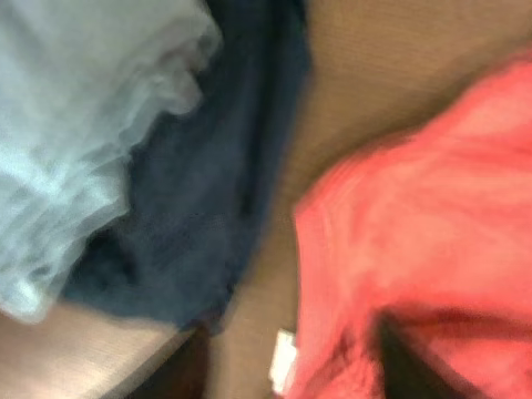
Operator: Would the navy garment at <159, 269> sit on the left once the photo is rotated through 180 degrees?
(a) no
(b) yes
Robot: a
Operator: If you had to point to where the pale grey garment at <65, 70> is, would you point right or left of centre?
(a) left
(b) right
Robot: a
